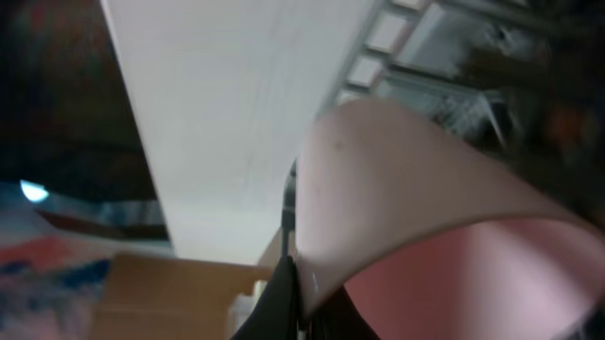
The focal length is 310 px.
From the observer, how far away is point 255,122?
1.777ft

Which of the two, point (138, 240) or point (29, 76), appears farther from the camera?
point (29, 76)

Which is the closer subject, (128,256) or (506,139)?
(506,139)

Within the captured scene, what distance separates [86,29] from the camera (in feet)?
5.785

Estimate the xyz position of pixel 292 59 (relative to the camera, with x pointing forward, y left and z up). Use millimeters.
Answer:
(422, 10, 151)

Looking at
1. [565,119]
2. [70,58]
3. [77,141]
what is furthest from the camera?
[70,58]

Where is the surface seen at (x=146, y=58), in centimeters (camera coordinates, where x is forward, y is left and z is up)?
(43.5, 21.9, 15.8)

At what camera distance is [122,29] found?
39.9 cm

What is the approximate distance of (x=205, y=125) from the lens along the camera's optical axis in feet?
1.827

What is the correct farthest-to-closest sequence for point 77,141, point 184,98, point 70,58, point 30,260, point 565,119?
point 70,58, point 77,141, point 30,260, point 184,98, point 565,119

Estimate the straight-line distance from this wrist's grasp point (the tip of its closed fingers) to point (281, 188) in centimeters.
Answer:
66.1

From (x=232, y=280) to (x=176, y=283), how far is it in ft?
0.778

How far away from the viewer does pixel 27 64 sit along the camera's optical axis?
157.5 centimetres

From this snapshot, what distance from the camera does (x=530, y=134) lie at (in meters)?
0.176

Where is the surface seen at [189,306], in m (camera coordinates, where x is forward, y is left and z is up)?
(1.290, 0.465, -0.584)

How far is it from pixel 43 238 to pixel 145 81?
1.214 metres

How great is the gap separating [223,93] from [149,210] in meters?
0.725

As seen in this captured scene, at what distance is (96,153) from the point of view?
4.806 feet

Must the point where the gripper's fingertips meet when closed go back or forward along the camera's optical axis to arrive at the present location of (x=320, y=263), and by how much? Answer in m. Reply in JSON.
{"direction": "back", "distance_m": 0.018}

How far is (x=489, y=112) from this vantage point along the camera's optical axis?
20.2 cm

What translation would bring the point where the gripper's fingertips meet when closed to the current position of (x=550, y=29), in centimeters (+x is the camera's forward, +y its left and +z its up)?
(6.9, -13.5, 11.0)

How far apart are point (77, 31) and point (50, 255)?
1274 mm

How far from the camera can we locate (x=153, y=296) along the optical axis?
4.174ft

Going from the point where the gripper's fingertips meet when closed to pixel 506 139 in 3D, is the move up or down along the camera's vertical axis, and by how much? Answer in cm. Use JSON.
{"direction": "up", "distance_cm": 5.3}

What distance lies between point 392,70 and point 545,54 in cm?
8.1

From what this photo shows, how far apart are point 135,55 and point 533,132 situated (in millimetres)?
470

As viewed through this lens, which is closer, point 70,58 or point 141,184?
point 141,184
